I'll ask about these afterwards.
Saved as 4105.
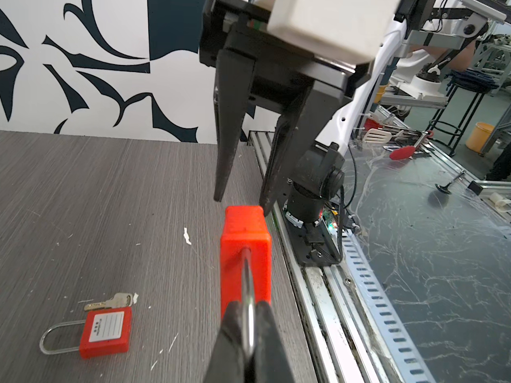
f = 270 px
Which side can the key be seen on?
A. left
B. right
A. left

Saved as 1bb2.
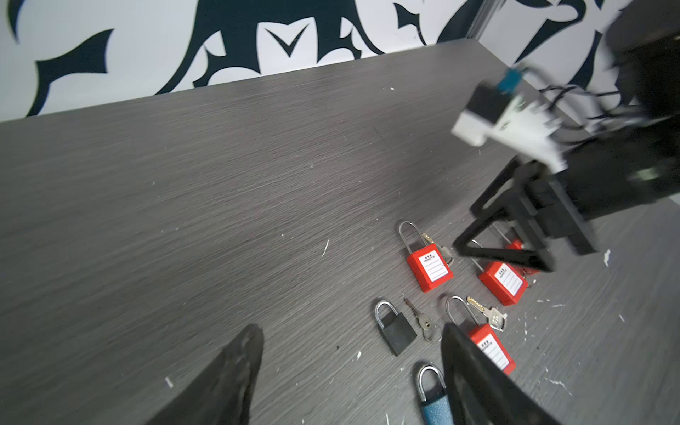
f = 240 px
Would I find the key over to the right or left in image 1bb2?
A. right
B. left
A. right

